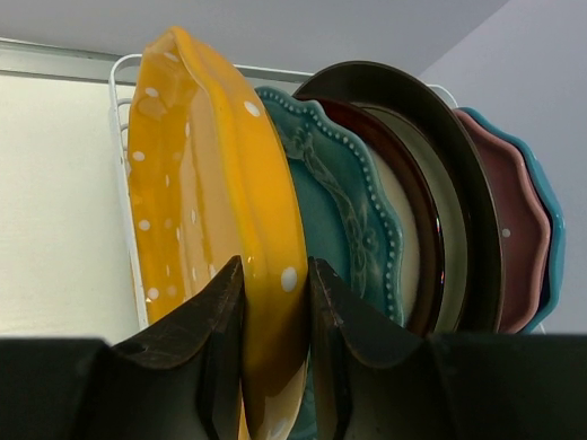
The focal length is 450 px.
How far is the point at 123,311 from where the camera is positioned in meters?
0.322

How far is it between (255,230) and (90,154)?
0.279 m

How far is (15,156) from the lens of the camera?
1.047 ft

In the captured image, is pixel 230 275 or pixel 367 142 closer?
pixel 230 275

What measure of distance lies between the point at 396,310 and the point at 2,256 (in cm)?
26.3

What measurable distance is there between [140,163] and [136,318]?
137mm

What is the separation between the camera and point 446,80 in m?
0.526

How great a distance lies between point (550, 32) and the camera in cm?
42.2

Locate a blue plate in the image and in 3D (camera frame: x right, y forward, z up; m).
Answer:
[552, 217], at (0.158, 0.276, 0.002)

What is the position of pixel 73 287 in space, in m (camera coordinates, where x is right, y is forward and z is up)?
(-0.156, 0.311, -0.048)

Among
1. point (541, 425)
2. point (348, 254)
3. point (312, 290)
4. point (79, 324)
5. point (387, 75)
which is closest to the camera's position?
point (541, 425)

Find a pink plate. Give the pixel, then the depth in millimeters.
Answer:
(518, 240), 277 millimeters

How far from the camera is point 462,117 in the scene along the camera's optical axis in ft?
1.017

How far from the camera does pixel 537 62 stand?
434 millimetres

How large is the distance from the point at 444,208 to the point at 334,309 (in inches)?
5.65

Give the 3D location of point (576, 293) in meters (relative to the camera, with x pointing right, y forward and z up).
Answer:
(0.263, 0.422, -0.069)

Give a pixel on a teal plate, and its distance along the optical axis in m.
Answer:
(326,207), 0.229 m

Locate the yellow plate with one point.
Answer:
(208,195)

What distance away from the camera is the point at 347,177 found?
21.5 centimetres

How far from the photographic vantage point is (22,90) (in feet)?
1.104

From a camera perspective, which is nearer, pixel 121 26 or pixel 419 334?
pixel 419 334
